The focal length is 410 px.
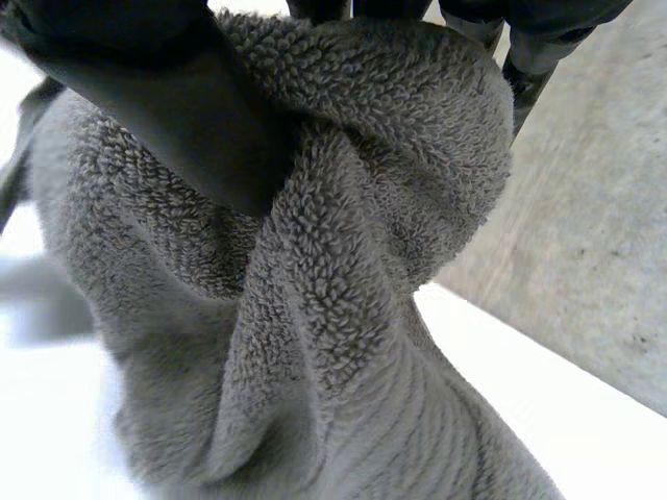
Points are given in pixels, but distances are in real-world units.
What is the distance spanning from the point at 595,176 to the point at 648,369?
26.6cm

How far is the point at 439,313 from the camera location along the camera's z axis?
0.63 metres

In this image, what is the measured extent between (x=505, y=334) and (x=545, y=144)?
0.29 meters

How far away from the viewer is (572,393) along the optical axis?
0.52 metres

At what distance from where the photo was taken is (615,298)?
556mm

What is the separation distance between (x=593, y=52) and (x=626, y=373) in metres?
0.44

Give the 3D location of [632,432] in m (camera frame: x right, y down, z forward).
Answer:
(0.352, 0.217, 0.474)

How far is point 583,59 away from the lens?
0.57 meters

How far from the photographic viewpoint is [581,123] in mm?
573

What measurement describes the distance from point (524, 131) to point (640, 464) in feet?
1.48

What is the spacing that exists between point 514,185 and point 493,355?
0.872ft

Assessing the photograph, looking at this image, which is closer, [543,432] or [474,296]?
[543,432]

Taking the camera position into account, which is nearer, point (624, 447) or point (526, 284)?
point (624, 447)

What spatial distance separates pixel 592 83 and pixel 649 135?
0.339 ft

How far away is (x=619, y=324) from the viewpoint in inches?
21.85

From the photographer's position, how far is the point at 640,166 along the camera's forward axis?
0.53 m

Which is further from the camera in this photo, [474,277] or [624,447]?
[474,277]

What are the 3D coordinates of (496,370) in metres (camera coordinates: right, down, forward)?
(0.211, 0.157, 0.519)

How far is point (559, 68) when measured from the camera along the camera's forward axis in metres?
0.59

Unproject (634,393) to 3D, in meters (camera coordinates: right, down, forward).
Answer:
(0.408, 0.197, 0.546)

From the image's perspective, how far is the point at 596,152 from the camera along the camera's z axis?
0.56 m
